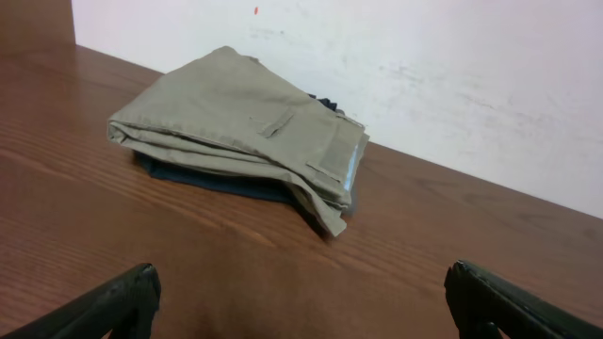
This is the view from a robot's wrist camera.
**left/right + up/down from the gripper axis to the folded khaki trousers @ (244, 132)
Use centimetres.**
6.5 centimetres left, 4.0 centimetres down

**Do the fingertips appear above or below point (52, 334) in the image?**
above

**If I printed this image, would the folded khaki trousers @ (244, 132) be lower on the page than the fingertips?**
no

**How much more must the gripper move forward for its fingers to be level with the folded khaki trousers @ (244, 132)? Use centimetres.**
25.3 centimetres

